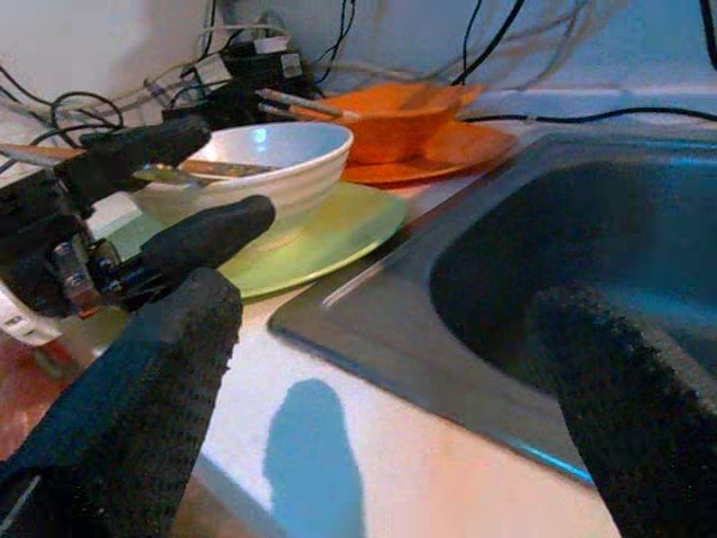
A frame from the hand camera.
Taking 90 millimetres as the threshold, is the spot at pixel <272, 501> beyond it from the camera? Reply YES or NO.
YES

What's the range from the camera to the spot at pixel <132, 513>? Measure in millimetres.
Around 61 millimetres.

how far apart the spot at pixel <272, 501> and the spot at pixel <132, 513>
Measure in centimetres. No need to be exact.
approx 10 centimetres

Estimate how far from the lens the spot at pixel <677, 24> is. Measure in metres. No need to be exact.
It's 0.43 metres away.

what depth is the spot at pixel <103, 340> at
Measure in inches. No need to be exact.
Maybe 9 inches.

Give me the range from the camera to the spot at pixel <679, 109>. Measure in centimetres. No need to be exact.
Approximately 44 centimetres.

